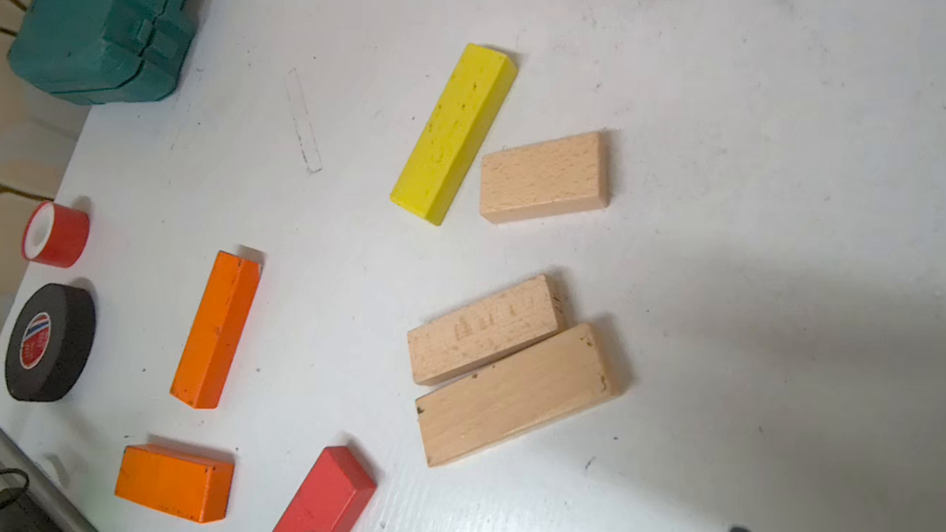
the loose yellow plank at 452,133 measured width	3 cm.
est. length of the short beige plank at 545,175	6 cm.
the loose yellow plank at 452,133 measured length	9 cm.
the short beige plank at 545,175 depth from viewpoint	22 cm.
the loose yellow plank at 452,133 distance from viewpoint	25 cm.
